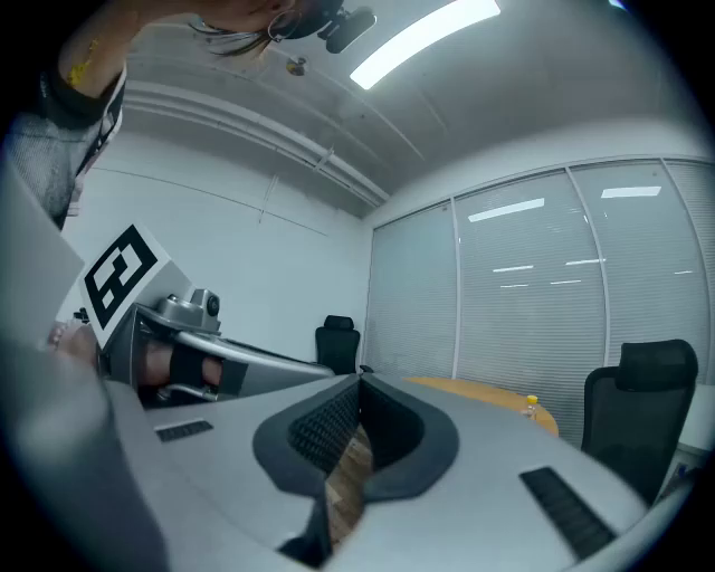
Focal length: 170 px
[INFO] depth to the point at <434, 260> (metres): 1.5
[INFO] depth to the point at <331, 200> (metres): 2.2
[INFO] depth to the point at <464, 373> (metres): 1.1
[INFO] depth to the point at <331, 192> (metres): 2.2
